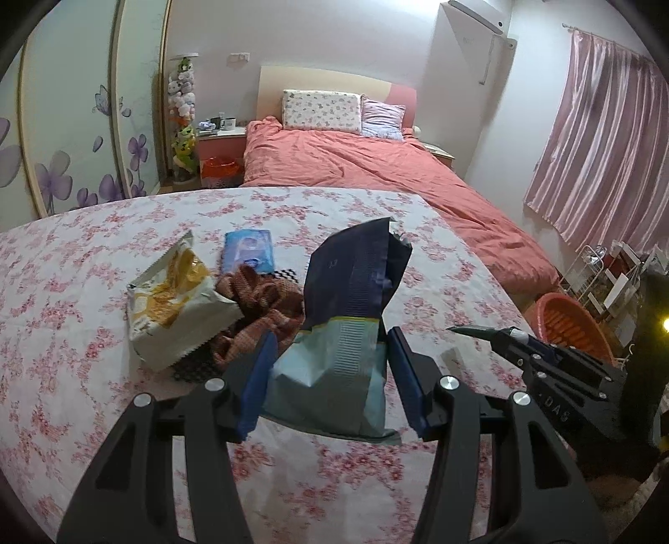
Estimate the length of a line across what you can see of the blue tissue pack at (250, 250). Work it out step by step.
Real span ≈ 5.4 cm
Endpoints: (222, 251), (273, 250)
Apparent span = √((273 - 222)² + (251 - 250)²) = 51 px
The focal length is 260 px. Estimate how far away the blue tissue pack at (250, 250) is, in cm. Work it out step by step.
Depth = focal length · real span / apparent span = 260 · 5.4 / 51 = 27.5 cm
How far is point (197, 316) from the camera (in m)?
0.154
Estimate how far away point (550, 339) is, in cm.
39.5
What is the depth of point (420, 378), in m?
0.079
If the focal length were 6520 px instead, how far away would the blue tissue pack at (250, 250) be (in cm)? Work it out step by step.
Depth = focal length · real span / apparent span = 6520 · 5.4 / 51 = 690.4 cm
